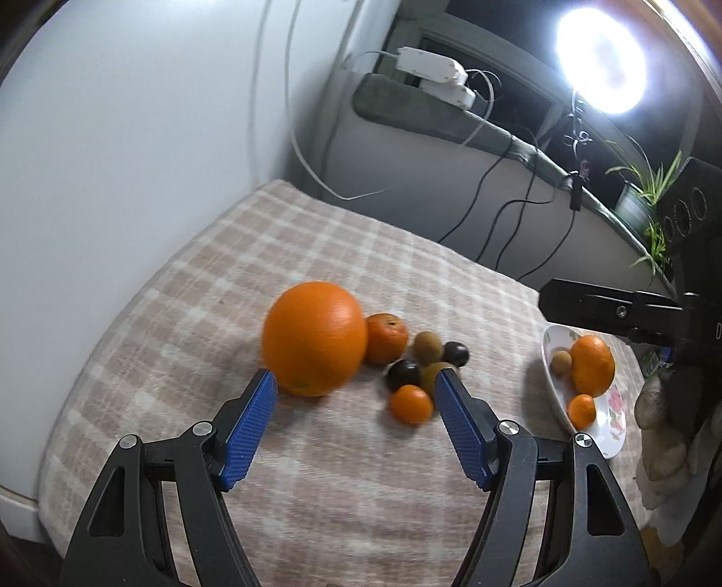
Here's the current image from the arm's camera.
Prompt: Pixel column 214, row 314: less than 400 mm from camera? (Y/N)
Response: Y

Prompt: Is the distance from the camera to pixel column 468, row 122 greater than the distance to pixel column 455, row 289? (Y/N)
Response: Y

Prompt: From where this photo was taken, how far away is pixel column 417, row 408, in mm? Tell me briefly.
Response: Pixel column 417, row 408 has a depth from the camera of 164 mm.

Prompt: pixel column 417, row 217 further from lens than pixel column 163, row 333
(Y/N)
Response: Y

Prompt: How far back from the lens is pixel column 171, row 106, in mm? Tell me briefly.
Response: Pixel column 171, row 106 appears at a camera distance of 125 mm.

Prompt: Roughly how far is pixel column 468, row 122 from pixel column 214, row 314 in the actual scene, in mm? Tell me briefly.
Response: The estimated distance from pixel column 214, row 314 to pixel column 468, row 122 is 453 mm.

